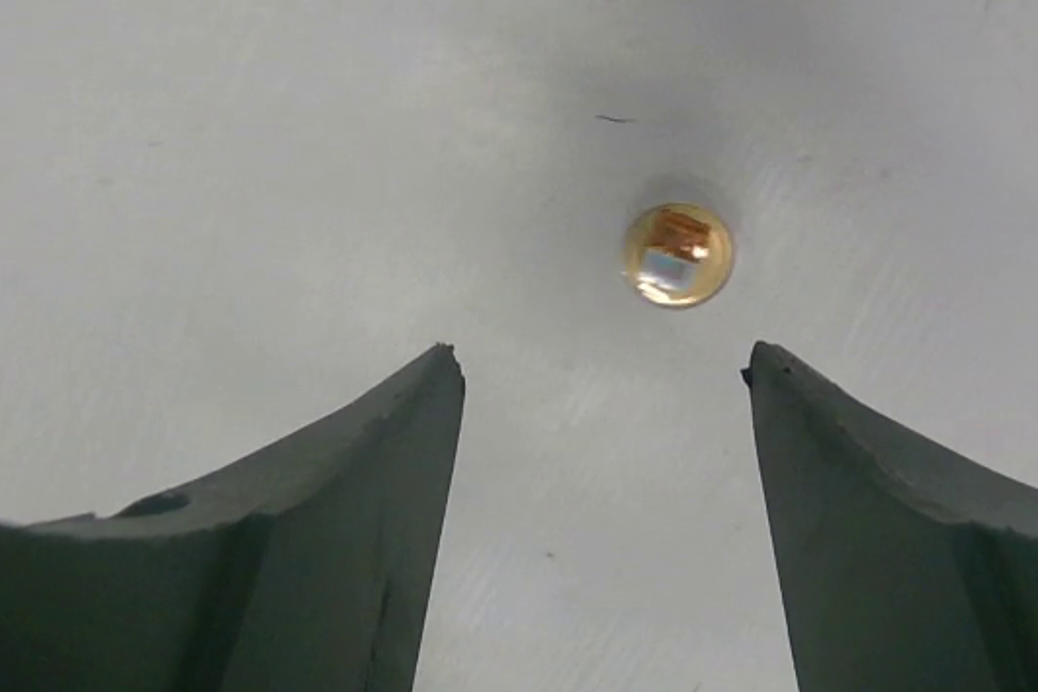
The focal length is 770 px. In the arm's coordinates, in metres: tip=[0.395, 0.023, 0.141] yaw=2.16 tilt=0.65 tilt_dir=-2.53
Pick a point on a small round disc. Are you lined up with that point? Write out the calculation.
Small round disc: at (677, 249)
Where the gripper would land, going straight down: (614, 243)
Offset right in the image ≈ 0.021 m
Offset up in the image ≈ 0.001 m
Image right, in the arm's axes = (cos(yaw), sin(yaw)) = (cos(2.16), sin(2.16)) = (-0.556, 0.831)
Image up, in the arm's axes = (-sin(yaw), cos(yaw)) = (-0.831, -0.556)
Move = offset right · image right + offset up · image up = 0.021 · (-0.556, 0.831) + 0.001 · (-0.831, -0.556) = (-0.013, 0.017) m
New position = tip + move = (0.395, 0.023) + (-0.013, 0.017) = (0.382, 0.040) m
Length of the move = √((-0.013)² + 0.017²) = 0.021 m
Lined up (within 0.02 m)? 0.021 ≥ 0.02, so no
